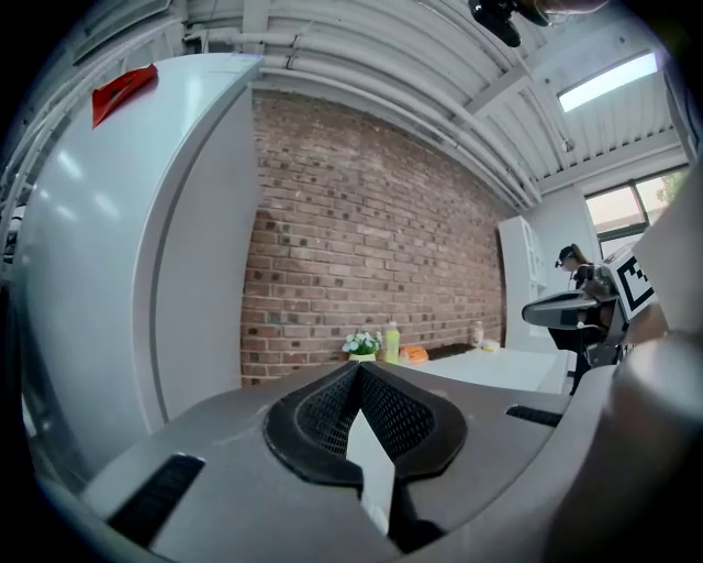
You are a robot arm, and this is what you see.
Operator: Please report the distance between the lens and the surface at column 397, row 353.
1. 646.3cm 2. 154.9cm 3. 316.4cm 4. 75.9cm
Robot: 4.
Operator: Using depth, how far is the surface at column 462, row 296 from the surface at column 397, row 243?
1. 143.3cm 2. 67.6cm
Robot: 2.
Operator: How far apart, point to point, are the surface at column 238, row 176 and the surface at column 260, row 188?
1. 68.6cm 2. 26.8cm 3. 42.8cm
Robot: 3.
